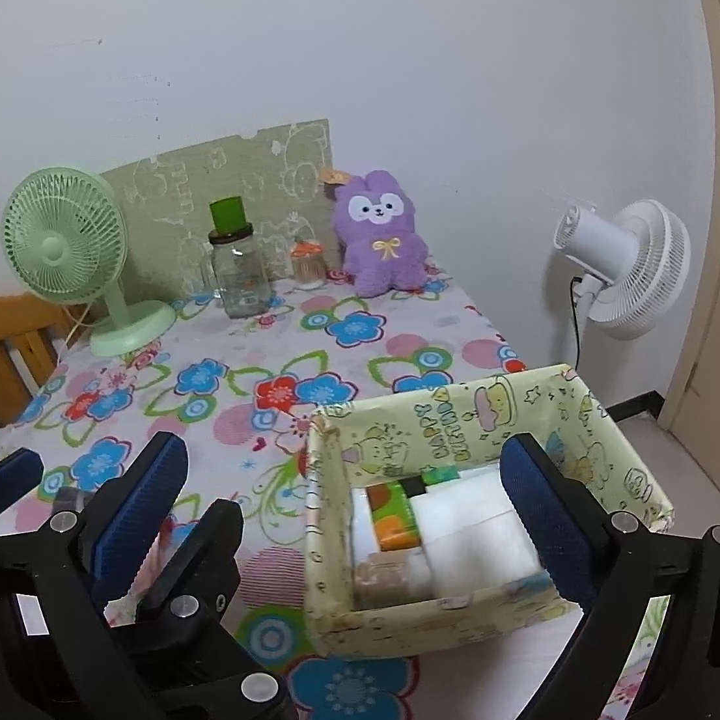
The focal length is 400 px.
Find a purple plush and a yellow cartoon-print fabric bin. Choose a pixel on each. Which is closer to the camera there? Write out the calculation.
Purple plush: at (372, 218), depth ≈ 61.8 cm
Yellow cartoon-print fabric bin: at (369, 441), depth ≈ 27.9 cm
Compare the depths: 27.9 < 61.8
Answer: yellow cartoon-print fabric bin
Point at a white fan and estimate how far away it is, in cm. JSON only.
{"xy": [633, 259], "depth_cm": 59.1}
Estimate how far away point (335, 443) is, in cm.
27.1
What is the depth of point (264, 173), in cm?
66.6
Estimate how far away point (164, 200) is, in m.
0.661
